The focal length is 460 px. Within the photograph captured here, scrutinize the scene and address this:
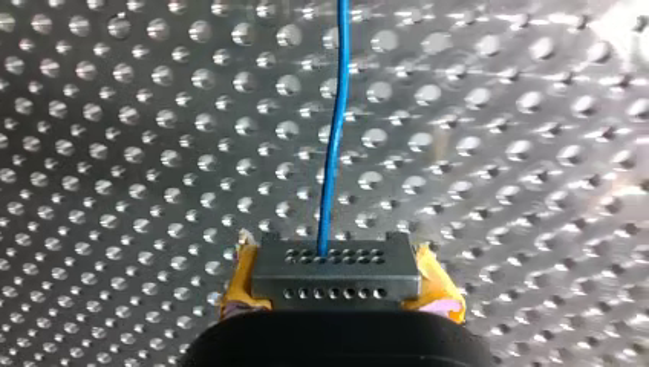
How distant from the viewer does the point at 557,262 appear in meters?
0.21

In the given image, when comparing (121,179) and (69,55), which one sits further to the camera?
(121,179)

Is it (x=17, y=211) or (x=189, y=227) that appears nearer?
(x=189, y=227)

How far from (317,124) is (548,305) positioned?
13.6 centimetres

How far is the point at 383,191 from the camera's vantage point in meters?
0.21

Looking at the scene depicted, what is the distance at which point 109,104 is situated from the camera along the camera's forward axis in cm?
22.4

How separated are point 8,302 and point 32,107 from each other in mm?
140

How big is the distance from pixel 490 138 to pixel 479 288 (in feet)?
0.24

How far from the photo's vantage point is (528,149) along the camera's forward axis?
19.0cm

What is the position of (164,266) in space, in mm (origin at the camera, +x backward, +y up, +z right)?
(-257, -39, -90)

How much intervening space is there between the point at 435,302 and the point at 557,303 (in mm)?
132

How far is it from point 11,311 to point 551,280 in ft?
1.05

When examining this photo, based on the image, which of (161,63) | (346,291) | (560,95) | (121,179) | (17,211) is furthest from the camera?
(17,211)

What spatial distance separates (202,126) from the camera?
21.8cm

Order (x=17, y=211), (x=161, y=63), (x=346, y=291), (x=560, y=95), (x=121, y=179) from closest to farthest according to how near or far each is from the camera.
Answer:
(x=346, y=291)
(x=560, y=95)
(x=161, y=63)
(x=121, y=179)
(x=17, y=211)

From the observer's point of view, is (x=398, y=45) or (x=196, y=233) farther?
(x=196, y=233)

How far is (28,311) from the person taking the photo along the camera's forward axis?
0.29 metres

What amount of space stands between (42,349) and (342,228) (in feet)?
0.76

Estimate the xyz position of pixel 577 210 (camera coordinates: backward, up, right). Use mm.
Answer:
(-196, -6, 106)

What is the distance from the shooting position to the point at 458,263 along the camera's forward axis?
0.712 feet

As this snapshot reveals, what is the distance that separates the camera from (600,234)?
198 millimetres

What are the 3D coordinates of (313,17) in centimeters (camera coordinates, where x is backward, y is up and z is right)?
(-18.8, 7.3, -0.5)

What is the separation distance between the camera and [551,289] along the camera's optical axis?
8.36 inches
